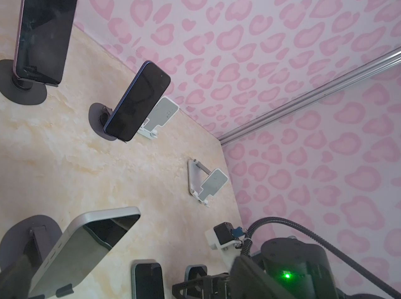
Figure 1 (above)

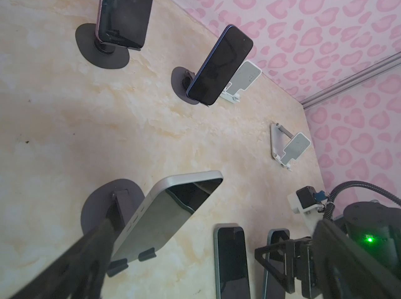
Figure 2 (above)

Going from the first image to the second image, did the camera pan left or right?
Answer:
Left.
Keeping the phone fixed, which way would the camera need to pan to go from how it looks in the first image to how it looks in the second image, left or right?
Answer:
Left.
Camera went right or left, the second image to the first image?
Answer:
Right.
